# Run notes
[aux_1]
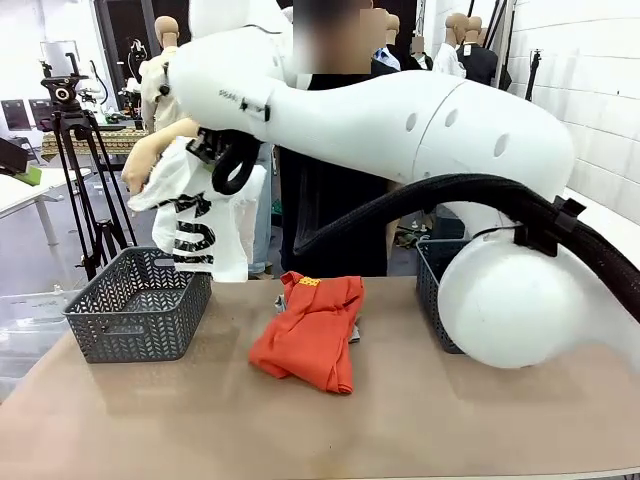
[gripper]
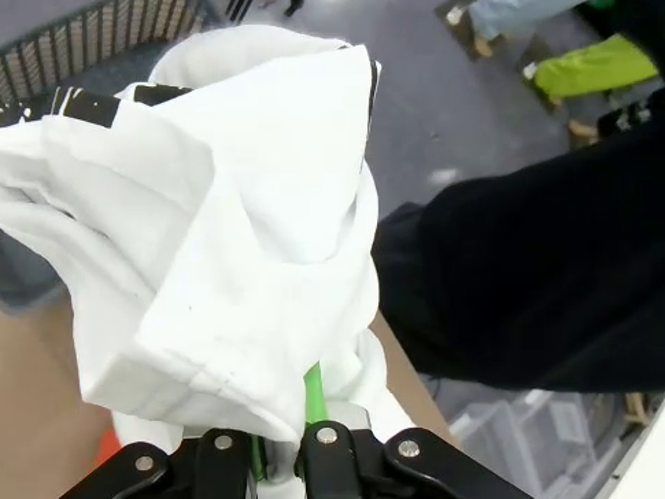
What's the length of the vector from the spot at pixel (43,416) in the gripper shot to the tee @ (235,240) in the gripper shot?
roughly 18.3 inches
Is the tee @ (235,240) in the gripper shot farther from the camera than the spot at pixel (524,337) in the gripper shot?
no
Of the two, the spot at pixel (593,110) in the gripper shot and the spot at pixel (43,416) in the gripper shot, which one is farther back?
the spot at pixel (593,110) in the gripper shot
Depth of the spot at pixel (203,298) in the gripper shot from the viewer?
roughly 3.7 inches
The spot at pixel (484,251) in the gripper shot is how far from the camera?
roughly 23.6 inches
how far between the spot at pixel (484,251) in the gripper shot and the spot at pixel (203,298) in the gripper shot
roughly 21.6 inches
